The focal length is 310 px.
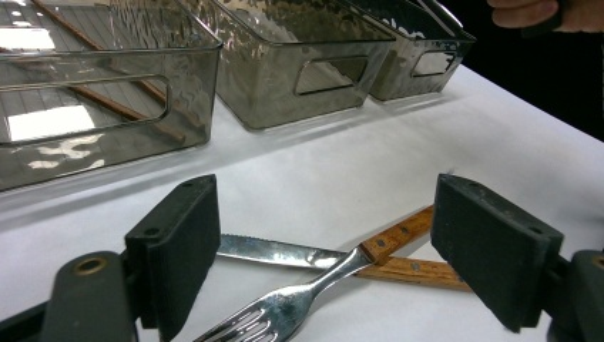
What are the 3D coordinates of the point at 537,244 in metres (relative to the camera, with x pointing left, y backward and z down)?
(-0.049, -0.064, 0.015)

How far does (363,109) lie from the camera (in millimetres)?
340

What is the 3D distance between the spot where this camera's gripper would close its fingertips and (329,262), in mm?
81

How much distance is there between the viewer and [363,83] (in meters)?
0.308

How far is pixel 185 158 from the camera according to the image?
8.51 inches

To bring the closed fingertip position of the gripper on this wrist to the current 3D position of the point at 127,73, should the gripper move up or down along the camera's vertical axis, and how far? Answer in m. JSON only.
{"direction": "up", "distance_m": 0.058}

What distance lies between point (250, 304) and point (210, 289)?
2.1 centimetres

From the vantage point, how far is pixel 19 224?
15.4 centimetres

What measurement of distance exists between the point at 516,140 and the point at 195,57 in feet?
1.297

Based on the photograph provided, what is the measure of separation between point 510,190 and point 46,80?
36.4cm

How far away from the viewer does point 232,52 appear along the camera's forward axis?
23.6cm

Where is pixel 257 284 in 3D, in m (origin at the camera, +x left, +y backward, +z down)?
(0.024, -0.164, 0.060)

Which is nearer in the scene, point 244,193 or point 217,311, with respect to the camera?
point 217,311

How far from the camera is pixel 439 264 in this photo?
19.4 cm

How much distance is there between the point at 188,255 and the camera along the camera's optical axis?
7.6 cm

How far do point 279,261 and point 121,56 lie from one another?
0.134 meters

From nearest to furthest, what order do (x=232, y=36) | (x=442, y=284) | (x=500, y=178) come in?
(x=442, y=284)
(x=232, y=36)
(x=500, y=178)

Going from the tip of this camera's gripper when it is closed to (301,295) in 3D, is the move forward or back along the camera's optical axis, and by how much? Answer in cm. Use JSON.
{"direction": "forward", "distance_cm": 4.7}

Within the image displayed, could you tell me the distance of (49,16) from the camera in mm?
299

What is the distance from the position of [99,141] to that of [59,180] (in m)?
0.033

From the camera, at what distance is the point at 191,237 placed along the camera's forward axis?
0.077 meters

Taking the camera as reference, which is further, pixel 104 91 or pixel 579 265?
pixel 104 91

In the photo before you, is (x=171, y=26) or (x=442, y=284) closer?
(x=442, y=284)

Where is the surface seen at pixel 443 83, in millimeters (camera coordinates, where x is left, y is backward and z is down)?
(-195, -423, -121)

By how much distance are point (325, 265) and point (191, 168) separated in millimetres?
110

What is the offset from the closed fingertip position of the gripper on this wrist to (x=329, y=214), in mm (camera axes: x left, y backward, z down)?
(-10, -101, 22)

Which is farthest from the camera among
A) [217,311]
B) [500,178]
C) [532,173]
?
[532,173]
